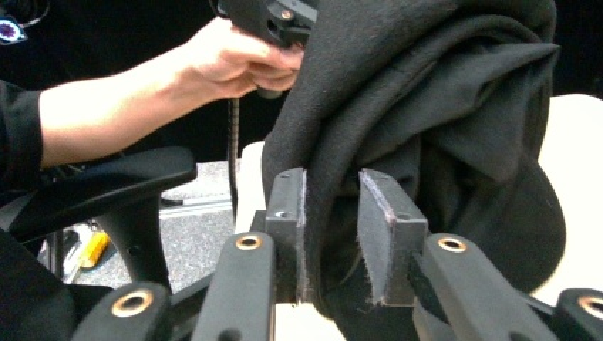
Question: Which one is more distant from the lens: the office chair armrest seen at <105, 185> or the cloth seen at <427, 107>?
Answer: the office chair armrest

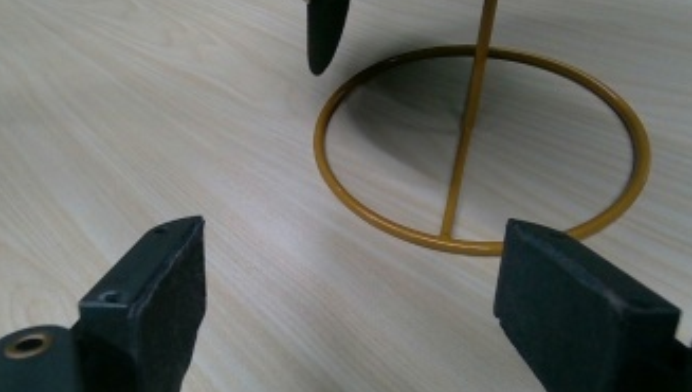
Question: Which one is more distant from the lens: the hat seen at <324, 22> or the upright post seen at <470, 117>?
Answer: the upright post

